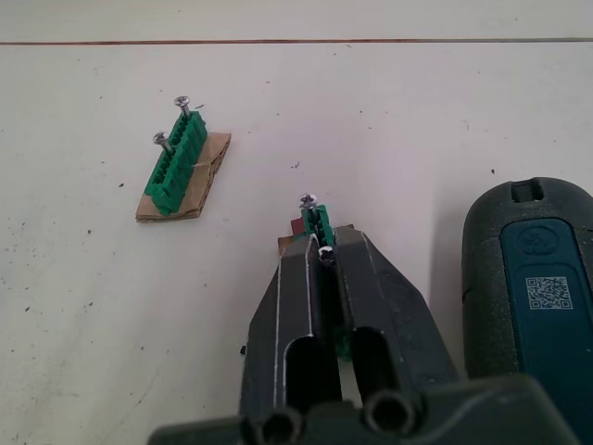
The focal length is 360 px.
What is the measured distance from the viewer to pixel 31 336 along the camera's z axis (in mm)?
123

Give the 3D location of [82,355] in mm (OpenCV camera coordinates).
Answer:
(-71, 44, 118)

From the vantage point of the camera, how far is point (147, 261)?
0.446ft

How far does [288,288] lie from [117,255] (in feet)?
0.31

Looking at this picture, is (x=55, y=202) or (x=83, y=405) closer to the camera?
(x=83, y=405)

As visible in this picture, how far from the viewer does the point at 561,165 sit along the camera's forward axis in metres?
0.13

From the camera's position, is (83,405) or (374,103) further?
(374,103)

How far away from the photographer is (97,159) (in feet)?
0.56

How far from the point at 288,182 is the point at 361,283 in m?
0.08

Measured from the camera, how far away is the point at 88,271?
0.14 metres

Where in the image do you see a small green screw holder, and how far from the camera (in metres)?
(315, 221), 0.106 metres

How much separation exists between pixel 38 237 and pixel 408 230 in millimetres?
148

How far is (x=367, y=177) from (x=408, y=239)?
31 mm

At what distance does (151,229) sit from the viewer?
0.476ft

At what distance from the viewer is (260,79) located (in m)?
0.19

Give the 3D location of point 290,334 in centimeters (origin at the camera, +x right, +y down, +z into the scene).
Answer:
(-0.1, 2.0, 6.4)

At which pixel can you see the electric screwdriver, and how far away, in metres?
(534, 277), 0.088 metres

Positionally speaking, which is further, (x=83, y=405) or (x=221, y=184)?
(x=221, y=184)

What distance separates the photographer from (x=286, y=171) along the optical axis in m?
0.15
